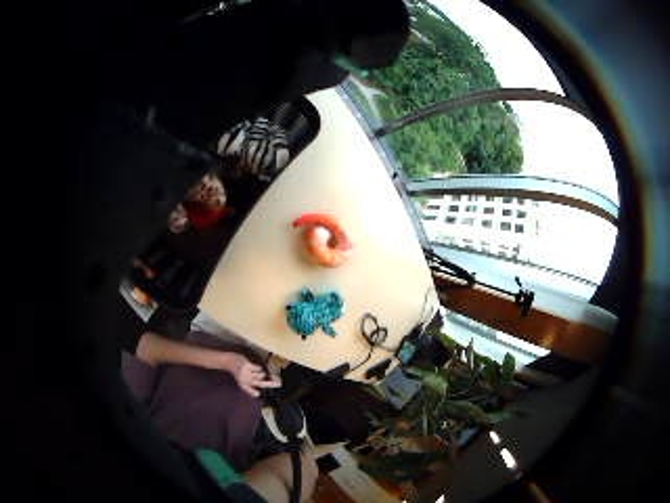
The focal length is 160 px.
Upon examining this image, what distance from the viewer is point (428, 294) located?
67.1cm

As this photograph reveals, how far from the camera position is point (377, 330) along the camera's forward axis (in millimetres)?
503

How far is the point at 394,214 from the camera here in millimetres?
458

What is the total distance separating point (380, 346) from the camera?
542 mm

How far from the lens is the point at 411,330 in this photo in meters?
0.65
